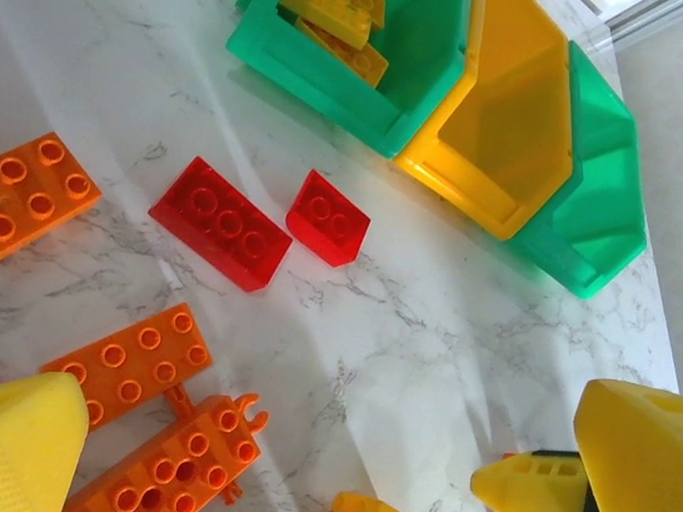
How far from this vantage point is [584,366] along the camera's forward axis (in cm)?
46.2

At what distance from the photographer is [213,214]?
0.756 ft

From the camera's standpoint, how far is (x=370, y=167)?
335 mm

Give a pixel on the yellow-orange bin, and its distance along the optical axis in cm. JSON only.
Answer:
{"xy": [514, 114], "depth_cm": 41.0}

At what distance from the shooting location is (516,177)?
1.232ft

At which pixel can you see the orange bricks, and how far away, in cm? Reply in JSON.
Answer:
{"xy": [128, 364], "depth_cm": 19.8}

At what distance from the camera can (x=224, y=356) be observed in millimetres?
238

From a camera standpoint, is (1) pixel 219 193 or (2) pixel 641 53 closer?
(1) pixel 219 193

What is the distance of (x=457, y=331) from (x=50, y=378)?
30.3 centimetres

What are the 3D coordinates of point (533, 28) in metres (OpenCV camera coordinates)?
(0.155, -0.183, 0.394)

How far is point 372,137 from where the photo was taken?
29.5 cm

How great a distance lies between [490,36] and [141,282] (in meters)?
0.343

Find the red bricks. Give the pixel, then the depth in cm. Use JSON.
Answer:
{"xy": [220, 220], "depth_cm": 23.2}

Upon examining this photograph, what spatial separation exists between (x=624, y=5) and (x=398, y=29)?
596 mm

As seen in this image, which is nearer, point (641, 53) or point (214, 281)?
point (214, 281)

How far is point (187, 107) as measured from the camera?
0.836 feet

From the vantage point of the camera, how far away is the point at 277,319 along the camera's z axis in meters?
0.262

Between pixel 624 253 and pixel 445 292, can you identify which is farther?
pixel 624 253

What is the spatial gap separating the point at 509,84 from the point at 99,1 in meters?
0.331

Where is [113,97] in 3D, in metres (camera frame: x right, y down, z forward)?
(-0.110, -0.077, 0.230)
